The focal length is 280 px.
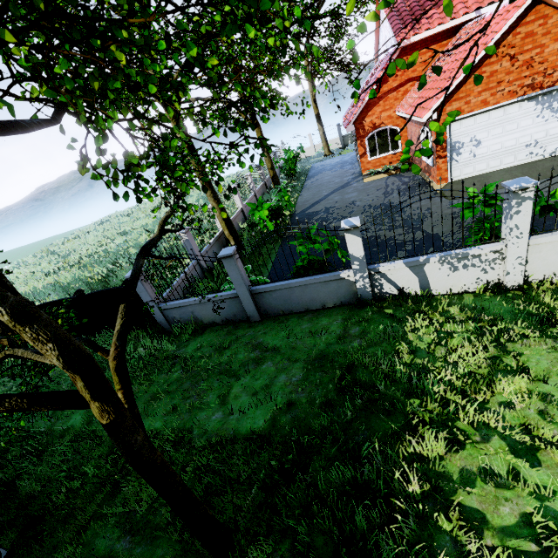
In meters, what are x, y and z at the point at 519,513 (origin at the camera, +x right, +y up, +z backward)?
(2.87, -2.80, -3.34)

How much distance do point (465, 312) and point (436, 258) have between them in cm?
136

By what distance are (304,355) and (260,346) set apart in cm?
133

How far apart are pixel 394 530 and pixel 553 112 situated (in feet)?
49.1

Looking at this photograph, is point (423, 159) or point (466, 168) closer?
point (466, 168)

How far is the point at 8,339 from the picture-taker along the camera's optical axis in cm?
262

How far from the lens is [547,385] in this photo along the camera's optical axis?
438cm

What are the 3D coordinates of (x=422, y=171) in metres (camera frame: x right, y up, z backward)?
(7.66, 5.75, -14.91)

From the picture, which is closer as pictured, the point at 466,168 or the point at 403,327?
the point at 403,327

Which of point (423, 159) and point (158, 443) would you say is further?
point (423, 159)

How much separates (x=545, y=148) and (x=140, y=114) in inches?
615

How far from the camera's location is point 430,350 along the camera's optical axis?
5.49 metres

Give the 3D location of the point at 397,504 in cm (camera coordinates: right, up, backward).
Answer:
(153, -292, -362)

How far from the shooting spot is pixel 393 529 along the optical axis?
3264 millimetres

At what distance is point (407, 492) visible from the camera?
12.2 ft

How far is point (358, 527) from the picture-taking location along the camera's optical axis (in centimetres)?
351

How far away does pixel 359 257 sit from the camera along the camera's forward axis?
6.80 metres

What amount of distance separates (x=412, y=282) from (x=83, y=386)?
694 centimetres

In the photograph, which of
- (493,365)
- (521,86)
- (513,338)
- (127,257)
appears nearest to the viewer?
(493,365)

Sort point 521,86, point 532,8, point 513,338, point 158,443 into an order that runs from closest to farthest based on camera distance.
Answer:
point 513,338 → point 158,443 → point 532,8 → point 521,86

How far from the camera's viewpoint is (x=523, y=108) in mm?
10766

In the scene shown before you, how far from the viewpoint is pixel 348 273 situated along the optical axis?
7215 millimetres

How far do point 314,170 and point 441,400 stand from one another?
81.6 feet
